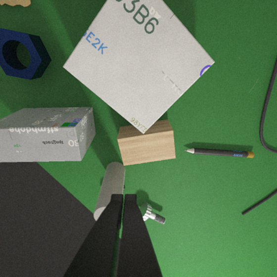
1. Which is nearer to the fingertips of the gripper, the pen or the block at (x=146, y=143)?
That would be the block.
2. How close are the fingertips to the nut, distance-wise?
About 17.0 centimeters.
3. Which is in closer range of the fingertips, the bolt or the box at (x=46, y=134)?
The answer is the box.
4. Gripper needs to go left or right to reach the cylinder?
From what I can see, left.
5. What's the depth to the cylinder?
Roughly 18.8 centimeters.
